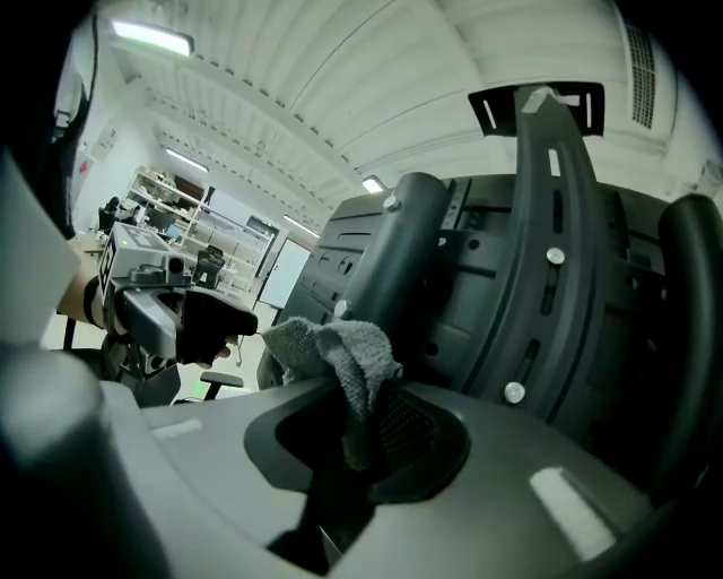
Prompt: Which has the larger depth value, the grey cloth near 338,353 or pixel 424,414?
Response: The grey cloth near 338,353 is more distant.

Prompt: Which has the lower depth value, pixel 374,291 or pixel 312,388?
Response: Pixel 312,388 is nearer the lens.

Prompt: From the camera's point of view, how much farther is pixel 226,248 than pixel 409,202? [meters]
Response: Roughly 3.441 m farther from the camera.

